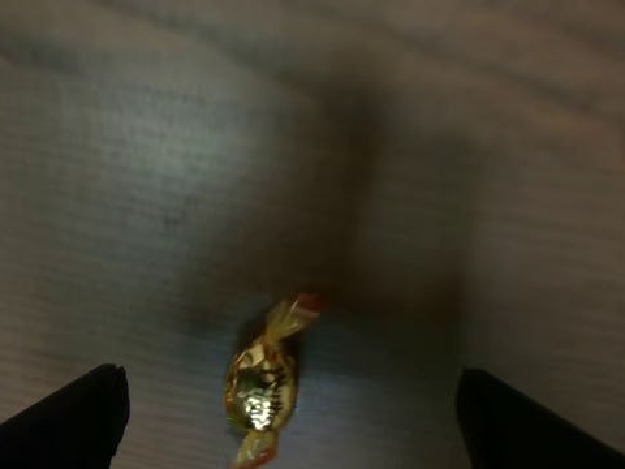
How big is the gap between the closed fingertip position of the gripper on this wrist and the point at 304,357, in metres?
0.029

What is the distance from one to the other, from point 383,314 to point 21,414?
9.0 centimetres

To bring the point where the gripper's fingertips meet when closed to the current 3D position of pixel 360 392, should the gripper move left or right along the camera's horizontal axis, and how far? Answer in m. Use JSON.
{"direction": "right", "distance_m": 0.018}

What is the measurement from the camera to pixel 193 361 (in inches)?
4.98

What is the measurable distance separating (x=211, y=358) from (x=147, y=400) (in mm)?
25

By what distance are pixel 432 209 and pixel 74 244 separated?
10.2cm

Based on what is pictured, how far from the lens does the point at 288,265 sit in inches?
4.81

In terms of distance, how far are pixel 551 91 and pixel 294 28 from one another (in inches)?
2.76

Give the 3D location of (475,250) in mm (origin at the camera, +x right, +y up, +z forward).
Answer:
(46, -5, 123)

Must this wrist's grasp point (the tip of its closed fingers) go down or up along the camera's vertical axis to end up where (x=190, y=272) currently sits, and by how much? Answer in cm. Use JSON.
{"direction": "up", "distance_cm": 2.0}

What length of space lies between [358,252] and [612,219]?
71 millimetres

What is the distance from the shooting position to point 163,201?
0.118 meters

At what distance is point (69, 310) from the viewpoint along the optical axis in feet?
0.405

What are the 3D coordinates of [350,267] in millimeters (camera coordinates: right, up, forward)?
(11, -10, 123)

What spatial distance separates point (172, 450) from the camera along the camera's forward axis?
0.132 m

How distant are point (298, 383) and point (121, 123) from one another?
9.1 cm

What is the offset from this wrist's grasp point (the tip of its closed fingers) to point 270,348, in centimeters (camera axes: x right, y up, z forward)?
(-0.8, 0.0, 1.7)

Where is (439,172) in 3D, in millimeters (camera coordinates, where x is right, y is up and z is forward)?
(35, 17, 118)

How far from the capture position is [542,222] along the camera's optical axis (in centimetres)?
12.1

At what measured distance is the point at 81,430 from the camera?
0.075 meters

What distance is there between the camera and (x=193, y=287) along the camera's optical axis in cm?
12.3

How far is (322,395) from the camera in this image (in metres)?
0.129
